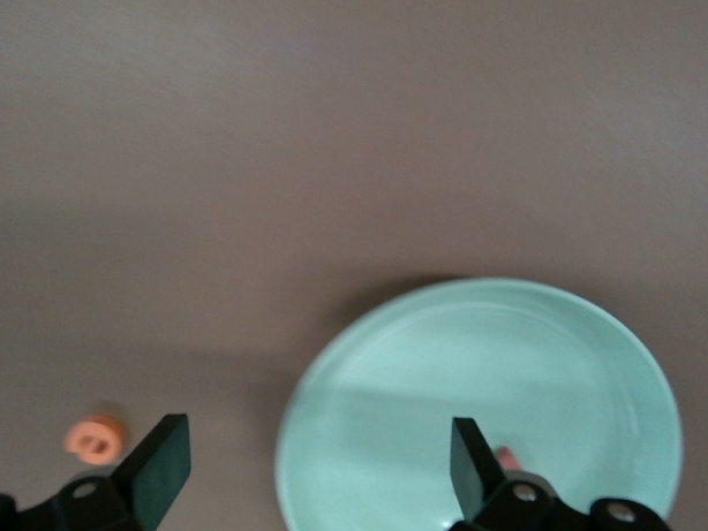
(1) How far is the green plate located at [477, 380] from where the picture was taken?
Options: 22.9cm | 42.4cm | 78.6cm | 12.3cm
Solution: 22.9cm
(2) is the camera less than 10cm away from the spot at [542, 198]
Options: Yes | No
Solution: No
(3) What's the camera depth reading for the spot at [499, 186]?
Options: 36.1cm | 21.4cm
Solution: 21.4cm
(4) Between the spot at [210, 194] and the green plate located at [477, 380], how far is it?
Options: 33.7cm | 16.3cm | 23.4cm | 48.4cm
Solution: 16.3cm
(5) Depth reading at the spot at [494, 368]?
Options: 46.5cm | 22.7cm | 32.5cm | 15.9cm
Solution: 22.7cm
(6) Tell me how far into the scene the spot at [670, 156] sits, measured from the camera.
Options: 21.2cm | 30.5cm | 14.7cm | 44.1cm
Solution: 21.2cm
